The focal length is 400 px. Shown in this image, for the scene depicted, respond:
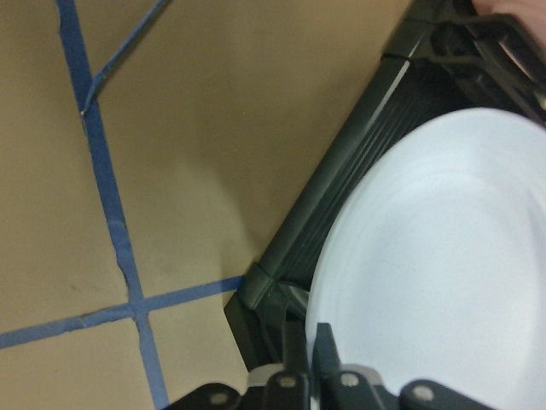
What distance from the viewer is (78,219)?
0.715ft

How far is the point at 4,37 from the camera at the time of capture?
18.3cm

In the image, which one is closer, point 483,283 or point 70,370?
point 483,283

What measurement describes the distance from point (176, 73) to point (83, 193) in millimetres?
82

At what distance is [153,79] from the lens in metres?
0.210

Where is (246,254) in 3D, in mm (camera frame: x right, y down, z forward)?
(-19, 31, 258)

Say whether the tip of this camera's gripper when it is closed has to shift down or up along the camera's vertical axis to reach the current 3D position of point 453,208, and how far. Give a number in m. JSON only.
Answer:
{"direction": "up", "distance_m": 0.056}

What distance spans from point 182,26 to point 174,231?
0.114 meters

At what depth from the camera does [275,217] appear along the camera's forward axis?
256mm

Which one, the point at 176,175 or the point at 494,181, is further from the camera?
the point at 176,175

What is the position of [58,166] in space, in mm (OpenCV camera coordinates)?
(-113, -21, 206)

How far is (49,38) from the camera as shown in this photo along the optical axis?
7.44 inches

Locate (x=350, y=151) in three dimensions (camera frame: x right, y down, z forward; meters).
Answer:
(0.046, -0.034, 0.242)

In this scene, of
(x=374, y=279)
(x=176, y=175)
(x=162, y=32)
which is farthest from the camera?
(x=176, y=175)

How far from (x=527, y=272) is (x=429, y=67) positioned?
132 millimetres

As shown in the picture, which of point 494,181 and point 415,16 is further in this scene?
point 415,16

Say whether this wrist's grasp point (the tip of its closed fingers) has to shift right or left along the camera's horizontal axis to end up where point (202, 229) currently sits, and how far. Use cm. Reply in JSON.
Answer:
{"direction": "left", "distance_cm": 5.7}

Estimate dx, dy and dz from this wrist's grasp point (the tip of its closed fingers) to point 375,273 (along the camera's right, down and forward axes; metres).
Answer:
(0.033, -0.027, 0.018)

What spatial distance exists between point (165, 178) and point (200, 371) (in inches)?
5.47

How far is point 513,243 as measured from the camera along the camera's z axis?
0.214 metres

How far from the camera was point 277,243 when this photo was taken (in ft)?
0.830

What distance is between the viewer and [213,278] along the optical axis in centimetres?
25.6

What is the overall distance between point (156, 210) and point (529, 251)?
0.212 metres

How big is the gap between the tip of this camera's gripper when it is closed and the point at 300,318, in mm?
77

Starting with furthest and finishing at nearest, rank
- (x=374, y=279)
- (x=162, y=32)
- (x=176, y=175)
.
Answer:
(x=176, y=175), (x=162, y=32), (x=374, y=279)

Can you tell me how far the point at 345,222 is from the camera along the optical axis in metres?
0.160

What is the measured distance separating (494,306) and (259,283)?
135 mm
